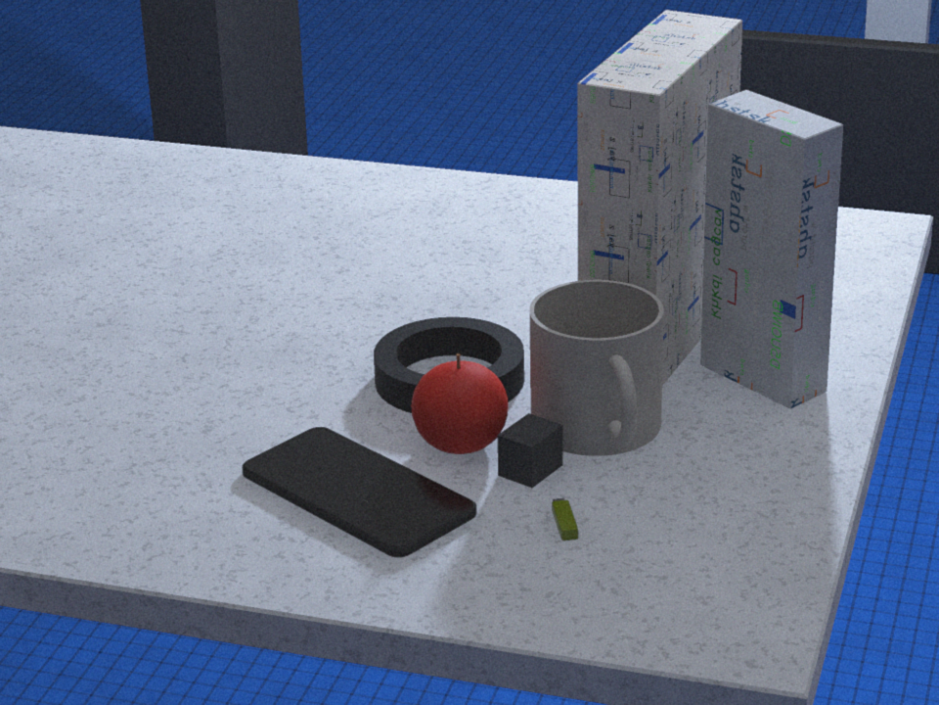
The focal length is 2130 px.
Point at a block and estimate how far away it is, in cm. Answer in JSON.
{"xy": [530, 450], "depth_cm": 138.9}
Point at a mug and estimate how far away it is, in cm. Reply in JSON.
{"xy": [598, 372], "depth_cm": 140.6}
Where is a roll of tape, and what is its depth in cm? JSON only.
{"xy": [444, 343], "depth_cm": 156.3}
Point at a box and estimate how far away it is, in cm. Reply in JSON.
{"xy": [653, 164], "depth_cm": 142.6}
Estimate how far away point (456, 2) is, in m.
4.945
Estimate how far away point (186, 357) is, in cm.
157.6
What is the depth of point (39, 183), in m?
1.872
